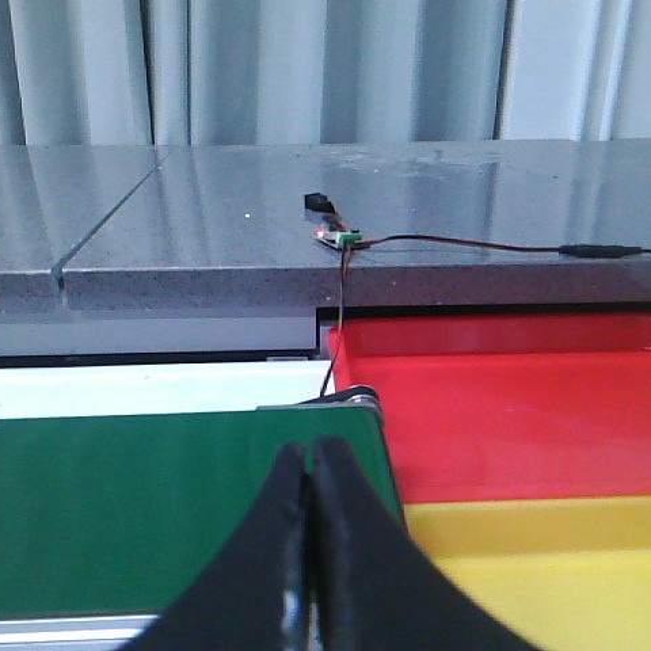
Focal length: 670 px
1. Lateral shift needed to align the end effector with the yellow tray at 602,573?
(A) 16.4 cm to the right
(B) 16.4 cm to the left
A
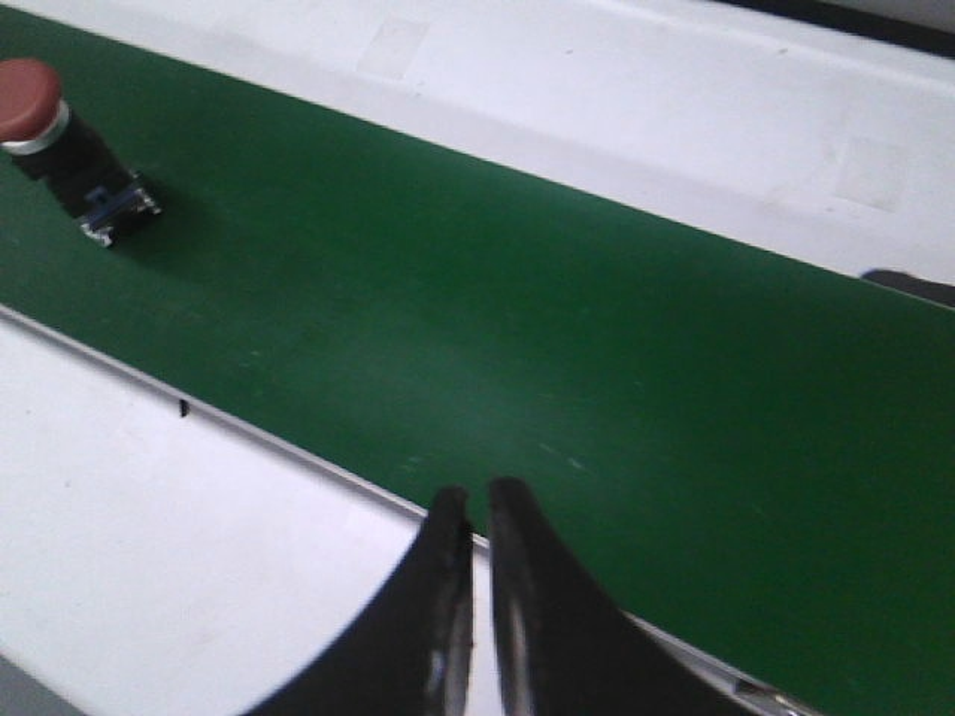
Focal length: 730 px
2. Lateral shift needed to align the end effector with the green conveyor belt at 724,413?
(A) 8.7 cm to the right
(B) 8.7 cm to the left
A
